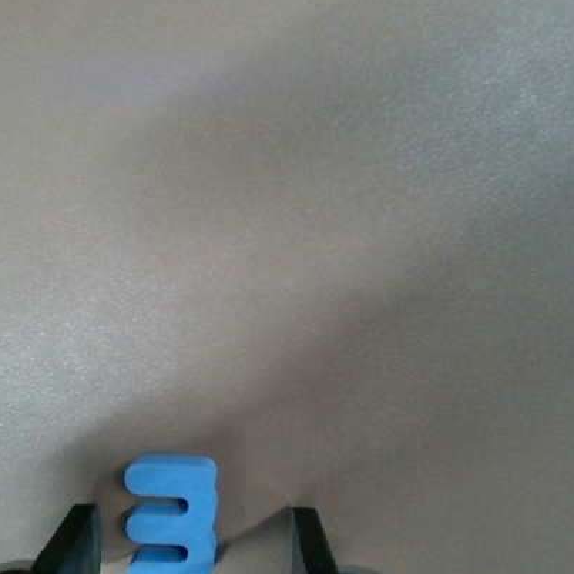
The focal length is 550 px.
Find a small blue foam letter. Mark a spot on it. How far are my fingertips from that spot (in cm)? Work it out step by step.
Where the fingertips would meet: pixel (193, 549), depth ~ 16.4 cm
Small blue foam letter: pixel (174, 527), depth ~ 15.0 cm
Ahead = object depth - fingertip depth = 15.0 - 16.4 = -1.4 cm
Right of the fingertips ~ -0.4 cm
Down from the fingertips ~ -1.1 cm
Straight-line distance = sqrt(ahead**2 + right**2 + down**2) = sqrt((-1.4)**2 + (-0.4)**2 + (-1.1)**2) = 1.8 cm
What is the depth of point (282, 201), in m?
0.143
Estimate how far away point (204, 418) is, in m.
0.153
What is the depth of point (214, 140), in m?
0.142
